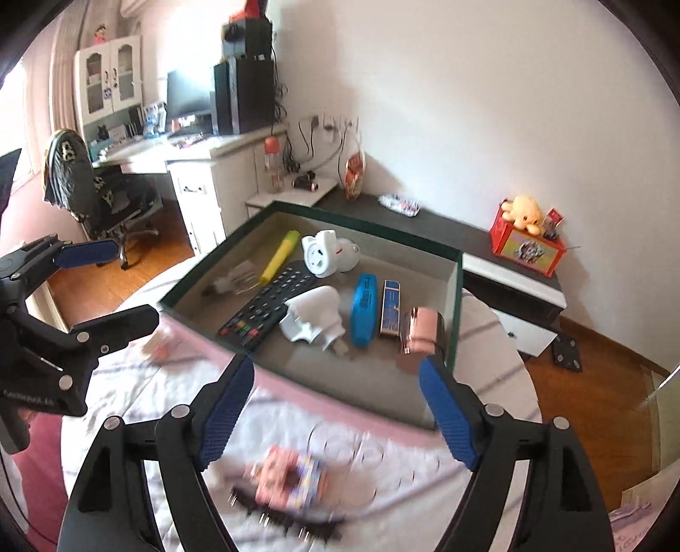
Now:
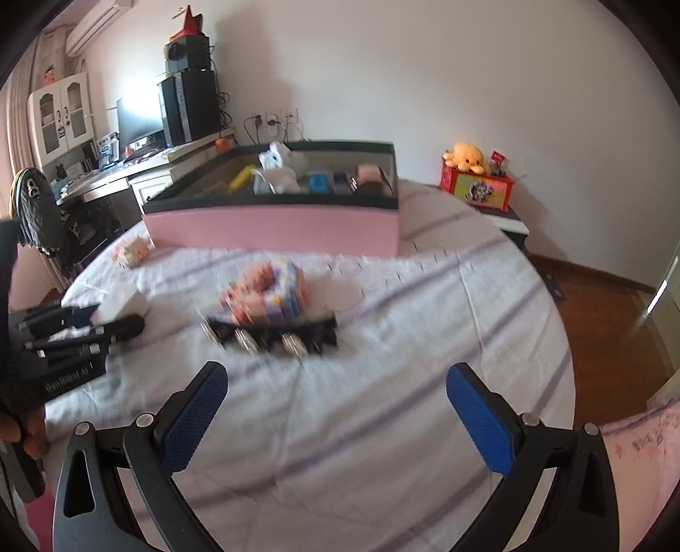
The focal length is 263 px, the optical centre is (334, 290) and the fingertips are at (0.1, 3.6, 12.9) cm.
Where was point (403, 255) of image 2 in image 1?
[426, 446]
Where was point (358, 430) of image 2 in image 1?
out of view
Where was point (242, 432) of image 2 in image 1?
out of view
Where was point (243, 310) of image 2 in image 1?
[267, 500]
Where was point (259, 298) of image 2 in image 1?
[281, 499]
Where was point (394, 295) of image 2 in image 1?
[401, 500]
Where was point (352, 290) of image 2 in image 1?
[366, 487]
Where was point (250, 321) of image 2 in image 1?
[271, 506]
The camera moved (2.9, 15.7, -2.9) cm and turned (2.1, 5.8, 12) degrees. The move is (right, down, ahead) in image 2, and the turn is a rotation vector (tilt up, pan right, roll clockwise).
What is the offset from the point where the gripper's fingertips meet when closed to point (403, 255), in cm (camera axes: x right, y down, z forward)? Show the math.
Match in image 1: (426, 446)
Lens distortion: too large to triangulate
Estimated depth: about 22.3 cm
Right of the camera: about 6.0 cm
Down from the camera: about -3.1 cm
From the fingertips = (right, down, depth) - fingertips = (6.0, -3.1, 22.3) - (0.1, 3.6, 12.9) = (5.9, -6.7, 9.4) cm
Between the fingers? no
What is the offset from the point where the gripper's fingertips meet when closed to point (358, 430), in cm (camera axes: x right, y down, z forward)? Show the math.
Match in image 1: out of view, so can't triangulate
Estimated depth: about 11.6 cm
Right of the camera: about 1.2 cm
Down from the camera: about 6.9 cm
From the fingertips = (right, down, depth) - fingertips = (1.2, 6.9, 11.6) - (0.1, 3.6, 12.9) = (1.1, 3.3, -1.3) cm
Between the fingers? no
